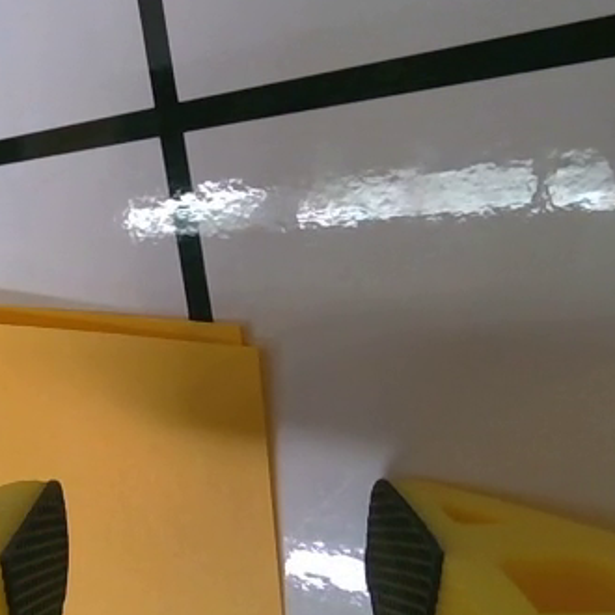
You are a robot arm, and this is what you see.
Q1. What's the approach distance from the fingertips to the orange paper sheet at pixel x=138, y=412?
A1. Around 2.1 cm to go.

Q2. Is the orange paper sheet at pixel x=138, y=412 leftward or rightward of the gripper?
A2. Easy: left.

